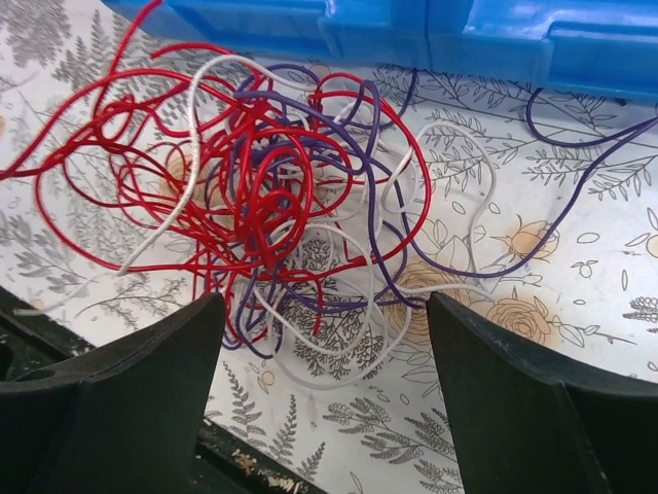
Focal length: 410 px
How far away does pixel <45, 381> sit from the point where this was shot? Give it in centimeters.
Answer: 6.8
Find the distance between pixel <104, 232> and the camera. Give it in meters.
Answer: 0.252
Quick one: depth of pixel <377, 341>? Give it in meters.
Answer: 0.197
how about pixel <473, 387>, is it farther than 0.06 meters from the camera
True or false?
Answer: True.
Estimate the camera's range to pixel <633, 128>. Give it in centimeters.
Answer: 16.6
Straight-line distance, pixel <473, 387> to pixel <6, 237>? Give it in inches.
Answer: 12.6
